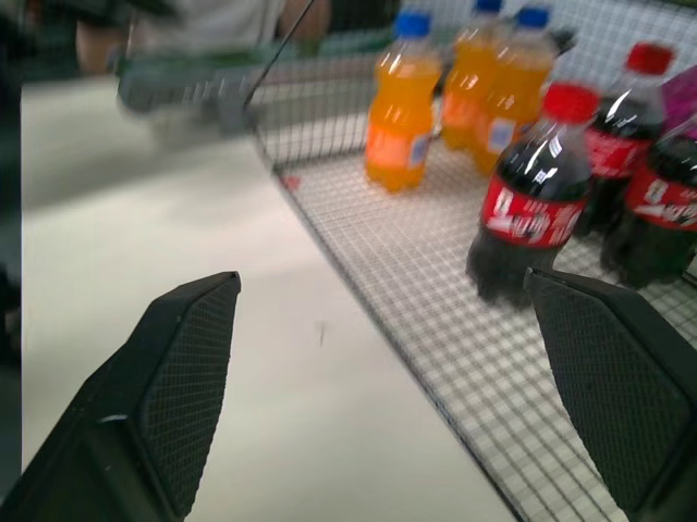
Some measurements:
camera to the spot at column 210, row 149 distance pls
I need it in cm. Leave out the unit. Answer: 48.3
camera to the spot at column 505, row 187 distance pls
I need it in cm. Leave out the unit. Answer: 27.3
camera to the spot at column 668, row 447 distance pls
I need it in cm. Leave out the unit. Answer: 6.0
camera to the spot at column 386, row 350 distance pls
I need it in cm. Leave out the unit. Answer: 28.6
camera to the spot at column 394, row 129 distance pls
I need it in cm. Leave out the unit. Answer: 39.2
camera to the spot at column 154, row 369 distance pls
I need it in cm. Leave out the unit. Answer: 6.1
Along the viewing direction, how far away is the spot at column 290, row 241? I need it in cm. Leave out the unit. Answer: 36.7
